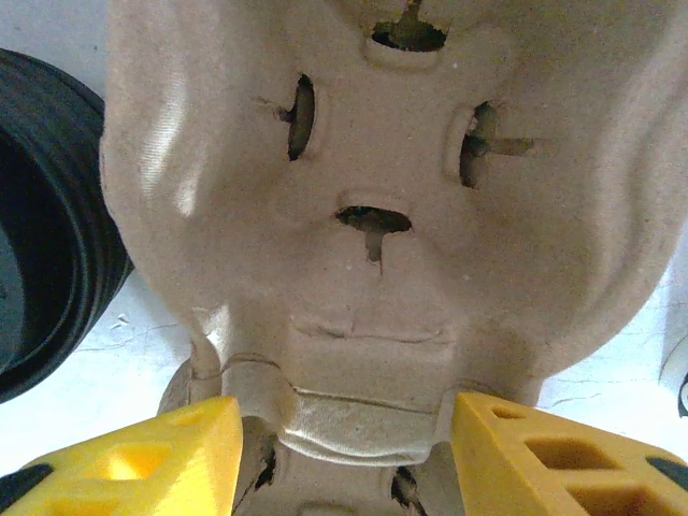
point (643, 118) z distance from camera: 8 cm
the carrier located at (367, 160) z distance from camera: 12 cm
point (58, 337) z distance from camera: 10 cm
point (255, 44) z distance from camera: 8 cm
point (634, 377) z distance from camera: 22 cm
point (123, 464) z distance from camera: 7 cm
